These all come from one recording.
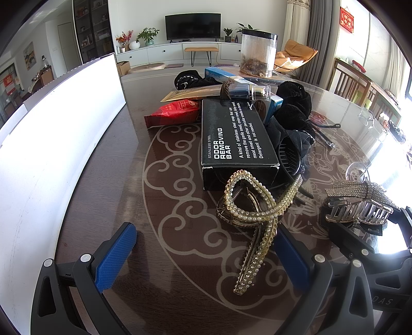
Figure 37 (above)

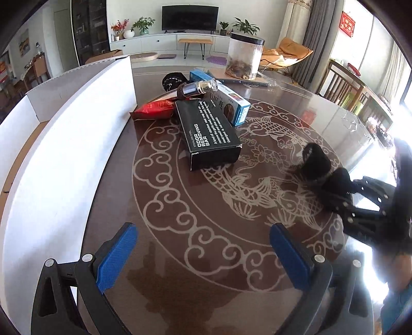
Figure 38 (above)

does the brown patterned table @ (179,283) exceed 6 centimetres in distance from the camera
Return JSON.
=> {"answer": true}
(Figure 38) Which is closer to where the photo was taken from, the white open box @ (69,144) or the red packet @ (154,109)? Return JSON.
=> {"answer": "white open box"}
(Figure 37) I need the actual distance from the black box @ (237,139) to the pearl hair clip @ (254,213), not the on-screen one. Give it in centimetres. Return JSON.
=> {"answer_cm": 6.1}
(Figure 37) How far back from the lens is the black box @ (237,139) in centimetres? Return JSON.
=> {"answer_cm": 12.3}
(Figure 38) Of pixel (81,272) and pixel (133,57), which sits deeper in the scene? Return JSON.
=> {"answer": "pixel (133,57)"}
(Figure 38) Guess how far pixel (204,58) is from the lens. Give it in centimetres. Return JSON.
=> {"answer_cm": 190.9}
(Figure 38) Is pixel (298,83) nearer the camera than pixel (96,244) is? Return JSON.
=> {"answer": false}
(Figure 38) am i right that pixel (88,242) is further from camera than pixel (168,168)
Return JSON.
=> {"answer": false}
